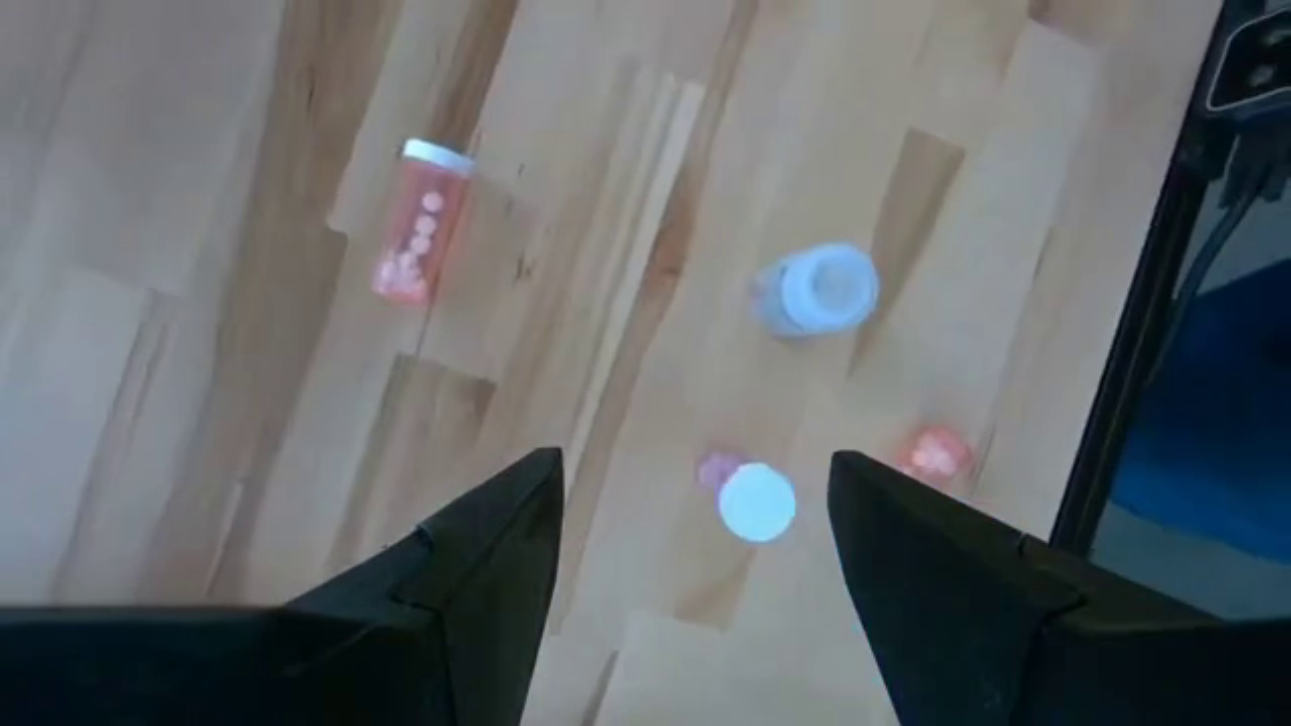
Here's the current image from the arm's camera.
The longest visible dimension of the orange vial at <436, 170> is 6.5cm.
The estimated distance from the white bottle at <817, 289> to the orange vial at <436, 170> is 15.7cm.
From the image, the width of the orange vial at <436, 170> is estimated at 2.7cm.
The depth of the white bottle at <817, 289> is 23.3cm.
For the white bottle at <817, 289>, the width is 3.2cm.
